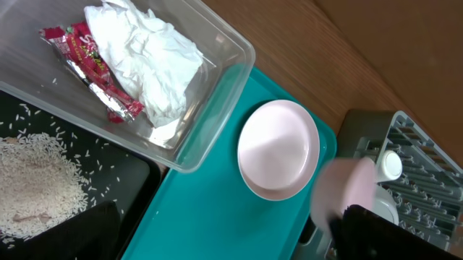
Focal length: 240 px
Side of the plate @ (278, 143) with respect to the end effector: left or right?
right
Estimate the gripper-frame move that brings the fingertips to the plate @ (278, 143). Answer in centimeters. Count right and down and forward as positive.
(8.9, 14.8, 32.4)
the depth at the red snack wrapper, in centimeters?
27.2
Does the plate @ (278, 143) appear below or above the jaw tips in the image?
above
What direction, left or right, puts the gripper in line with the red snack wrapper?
left
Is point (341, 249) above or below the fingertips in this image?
below
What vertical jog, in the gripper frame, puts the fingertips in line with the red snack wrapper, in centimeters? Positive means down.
-4.7
